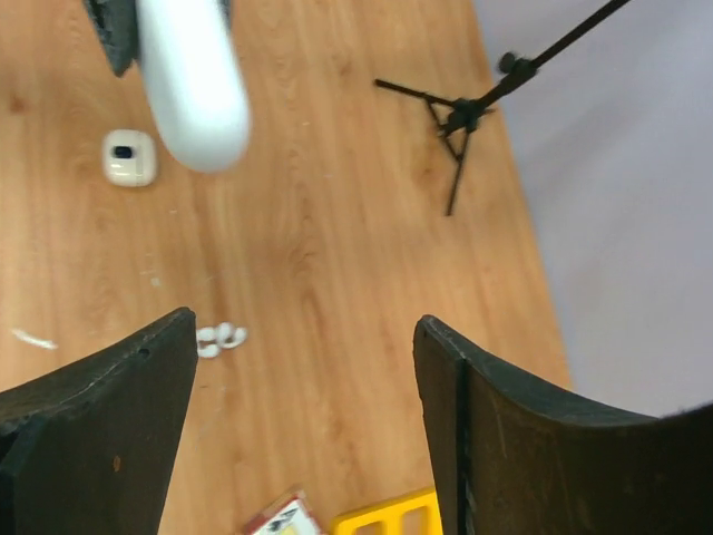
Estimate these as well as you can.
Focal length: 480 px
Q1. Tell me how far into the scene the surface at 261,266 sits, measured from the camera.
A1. Approx. 478 millimetres

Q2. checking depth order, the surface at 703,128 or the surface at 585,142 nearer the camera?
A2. The surface at 703,128

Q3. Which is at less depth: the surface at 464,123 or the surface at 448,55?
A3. The surface at 464,123

